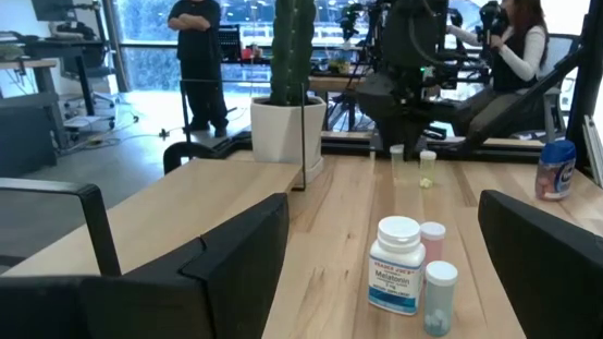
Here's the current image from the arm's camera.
**Suppose the image is mirrored across its vertical midline. Is the white bottle at [397, 250] then left or right of centre?
[A] left
[B] right**
[A]

**The white cap at [441, 271] would end up on which side, right or left, if the picture were turned through 360°?
[A] left
[B] right**
[B]

